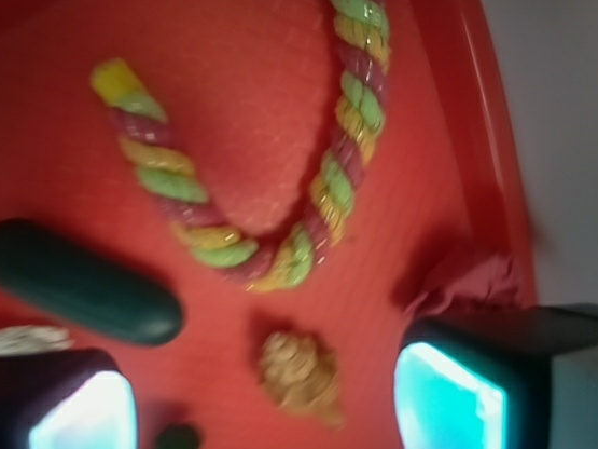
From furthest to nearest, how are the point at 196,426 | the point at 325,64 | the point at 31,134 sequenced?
the point at 196,426 > the point at 325,64 > the point at 31,134

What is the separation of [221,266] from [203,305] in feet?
0.086

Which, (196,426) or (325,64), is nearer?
(325,64)

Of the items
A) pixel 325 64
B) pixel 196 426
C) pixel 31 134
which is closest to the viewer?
pixel 31 134

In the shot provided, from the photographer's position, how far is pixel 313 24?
4.75 inches

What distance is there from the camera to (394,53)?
133 mm

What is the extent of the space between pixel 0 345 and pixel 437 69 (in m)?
0.190

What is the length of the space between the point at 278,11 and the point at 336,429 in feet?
0.627

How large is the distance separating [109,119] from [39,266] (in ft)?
0.166

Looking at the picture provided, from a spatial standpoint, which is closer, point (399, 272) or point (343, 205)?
point (343, 205)

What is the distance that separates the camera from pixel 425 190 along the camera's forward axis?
6.09 inches

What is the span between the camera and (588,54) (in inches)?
4.19

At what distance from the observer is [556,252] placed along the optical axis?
16.0cm

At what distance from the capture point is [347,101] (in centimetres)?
12.7

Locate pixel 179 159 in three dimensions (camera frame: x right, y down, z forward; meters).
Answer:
(-0.037, -0.021, 0.109)

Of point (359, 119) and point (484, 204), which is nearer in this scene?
point (359, 119)

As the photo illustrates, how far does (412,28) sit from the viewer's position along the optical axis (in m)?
0.133

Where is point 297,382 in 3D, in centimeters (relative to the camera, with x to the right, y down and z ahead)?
(0.0, 6.0, 13.5)

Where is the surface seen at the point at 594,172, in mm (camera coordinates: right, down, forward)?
(107, -19, 127)

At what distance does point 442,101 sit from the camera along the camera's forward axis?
144 mm

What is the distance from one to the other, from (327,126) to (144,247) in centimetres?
8.0

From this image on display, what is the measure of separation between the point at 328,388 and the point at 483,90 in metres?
0.130

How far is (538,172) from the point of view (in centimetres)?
14.8
